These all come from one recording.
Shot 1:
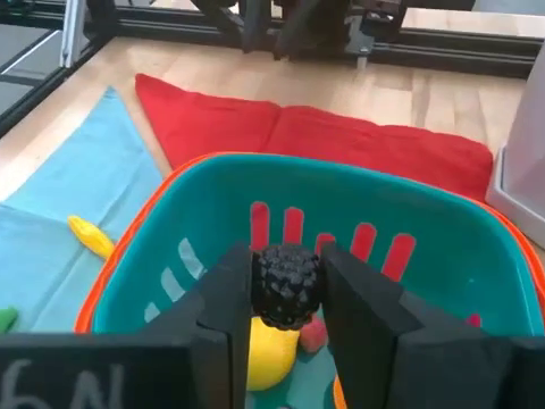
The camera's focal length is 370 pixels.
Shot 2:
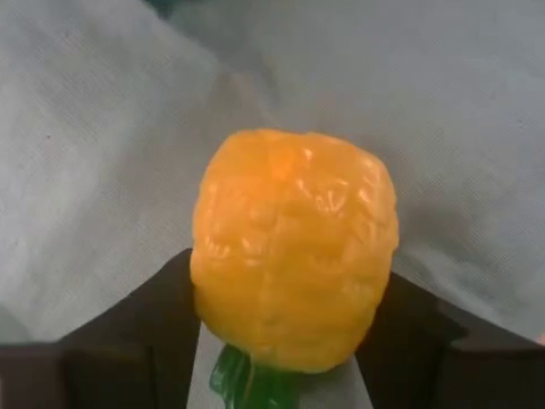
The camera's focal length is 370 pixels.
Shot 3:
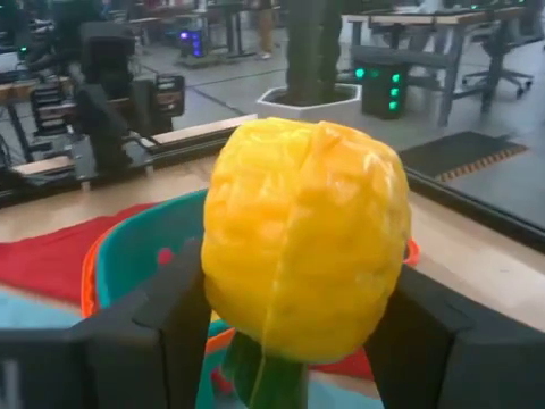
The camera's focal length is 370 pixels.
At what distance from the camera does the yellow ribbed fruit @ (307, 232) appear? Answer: 7 cm
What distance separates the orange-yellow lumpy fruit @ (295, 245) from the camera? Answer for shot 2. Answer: 7 cm
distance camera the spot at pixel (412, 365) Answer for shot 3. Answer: 7 cm
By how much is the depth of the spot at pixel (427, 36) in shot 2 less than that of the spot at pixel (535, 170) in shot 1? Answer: 19 cm
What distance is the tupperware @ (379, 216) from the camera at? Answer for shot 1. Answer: 26 cm
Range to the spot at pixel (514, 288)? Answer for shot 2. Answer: 10 cm
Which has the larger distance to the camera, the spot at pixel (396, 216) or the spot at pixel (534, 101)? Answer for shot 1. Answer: The spot at pixel (534, 101)
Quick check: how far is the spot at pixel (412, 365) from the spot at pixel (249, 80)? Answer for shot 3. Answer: 467 cm
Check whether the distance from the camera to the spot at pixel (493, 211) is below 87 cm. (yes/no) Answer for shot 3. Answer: Yes
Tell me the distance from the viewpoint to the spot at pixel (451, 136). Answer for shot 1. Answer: 41 cm
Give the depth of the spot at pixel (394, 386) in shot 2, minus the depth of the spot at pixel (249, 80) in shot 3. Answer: -439 cm
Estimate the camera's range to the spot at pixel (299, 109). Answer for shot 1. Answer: 44 cm
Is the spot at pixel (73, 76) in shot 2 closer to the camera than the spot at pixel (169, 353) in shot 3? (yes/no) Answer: No
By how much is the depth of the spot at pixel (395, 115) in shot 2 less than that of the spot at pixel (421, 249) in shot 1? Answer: 15 cm
